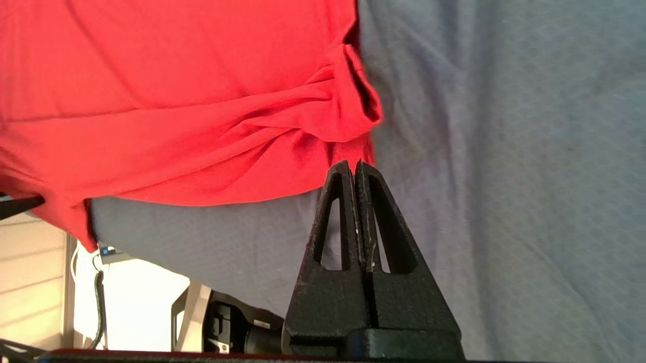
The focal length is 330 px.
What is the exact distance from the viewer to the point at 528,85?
201 millimetres

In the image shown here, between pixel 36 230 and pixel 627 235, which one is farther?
pixel 36 230

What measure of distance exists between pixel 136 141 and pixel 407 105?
26.7cm

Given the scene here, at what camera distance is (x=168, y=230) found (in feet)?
1.14

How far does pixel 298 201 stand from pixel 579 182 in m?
0.19

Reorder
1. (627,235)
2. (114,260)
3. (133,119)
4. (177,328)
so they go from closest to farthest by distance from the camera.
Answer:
(627,235) < (133,119) < (177,328) < (114,260)

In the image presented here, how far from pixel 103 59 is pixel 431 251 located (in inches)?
14.99

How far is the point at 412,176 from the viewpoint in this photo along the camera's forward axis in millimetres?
218

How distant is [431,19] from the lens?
21.1cm

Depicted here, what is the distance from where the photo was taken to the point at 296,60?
25.5 centimetres

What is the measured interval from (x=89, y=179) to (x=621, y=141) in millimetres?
469

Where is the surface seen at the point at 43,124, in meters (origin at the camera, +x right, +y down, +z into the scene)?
(-0.339, -0.066, 0.398)

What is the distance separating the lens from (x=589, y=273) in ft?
0.64

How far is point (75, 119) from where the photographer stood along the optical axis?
372mm

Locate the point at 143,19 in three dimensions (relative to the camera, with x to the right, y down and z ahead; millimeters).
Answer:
(-178, -159, 327)

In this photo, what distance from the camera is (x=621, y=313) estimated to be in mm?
191

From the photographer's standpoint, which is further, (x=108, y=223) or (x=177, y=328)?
(x=177, y=328)

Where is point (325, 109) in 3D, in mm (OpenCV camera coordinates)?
(2, -47, 220)

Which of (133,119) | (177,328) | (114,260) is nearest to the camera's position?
(133,119)

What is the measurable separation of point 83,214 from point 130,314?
45.13 inches

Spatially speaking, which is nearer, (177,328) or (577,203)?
(577,203)

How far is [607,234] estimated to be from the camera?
192 millimetres

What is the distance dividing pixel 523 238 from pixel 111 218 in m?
0.43
